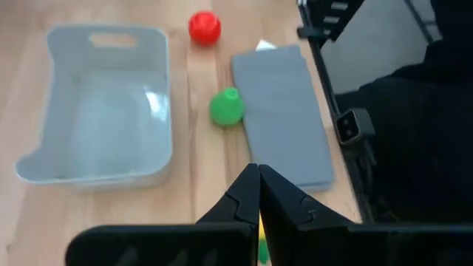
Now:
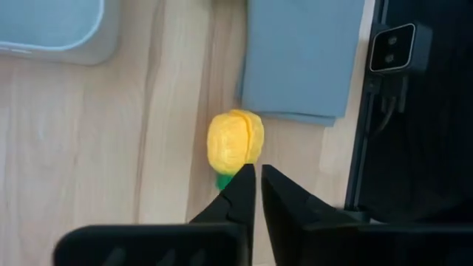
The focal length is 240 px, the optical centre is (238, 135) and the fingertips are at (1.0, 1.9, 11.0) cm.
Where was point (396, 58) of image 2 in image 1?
[352, 131]
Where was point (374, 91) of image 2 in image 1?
[353, 157]
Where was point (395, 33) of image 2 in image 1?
[345, 117]
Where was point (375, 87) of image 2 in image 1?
[352, 154]
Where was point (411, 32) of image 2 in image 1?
[352, 113]
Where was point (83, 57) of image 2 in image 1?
[157, 178]
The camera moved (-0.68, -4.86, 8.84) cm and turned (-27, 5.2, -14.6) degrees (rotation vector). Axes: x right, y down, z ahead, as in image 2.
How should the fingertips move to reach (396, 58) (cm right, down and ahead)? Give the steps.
Same point in image 1: (352, 131)
Lens distortion: small
With the camera's turn undone = (352, 131) rotated by (27, -5.2, 14.6) degrees = (348, 42)
Disparity in x = 348 - 396 = -48 px
Pixels from centre = 348 - 238 = 110 px
Depth = (focal length * move right - pixels from centre * move ahead) / disparity = (240 * (-0.68) - 110 * 8.84) / (-48) = (-163.2 - 972.4) / (-48) = -1135.6 / (-48) = 23.7 cm
Right of the camera ≈ 15.8 cm
Down from the camera ≈ -7.8 cm
Offset = (right, down, depth) - fingertips = (15.8, -7.8, 23.7) - (1.0, 1.9, 11.0) = (14.8, -9.7, 12.7) cm
Between the fingers? no
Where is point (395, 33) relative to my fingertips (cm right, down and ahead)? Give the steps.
Same point in image 1: (345, 117)
Lens distortion: small
With the camera's turn undone = (345, 117) rotated by (27, -5.2, 14.6) degrees = (348, 24)
Disparity in x = 348 - 395 = -47 px
Pixels from centre = 348 - 238 = 110 px
Depth = (focal length * move right - pixels from centre * move ahead) / disparity = (240 * (-0.68) - 110 * 8.84) / (-47) = (-163.2 - 972.4) / (-47) = -1135.6 / (-47) = 24.2 cm
Right of the camera ≈ 16.0 cm
Down from the camera ≈ -10.4 cm
Offset = (right, down, depth) - fingertips = (16.0, -10.4, 24.2) - (1.0, 1.9, 11.0) = (15.0, -12.3, 13.2) cm
Between the fingers? no
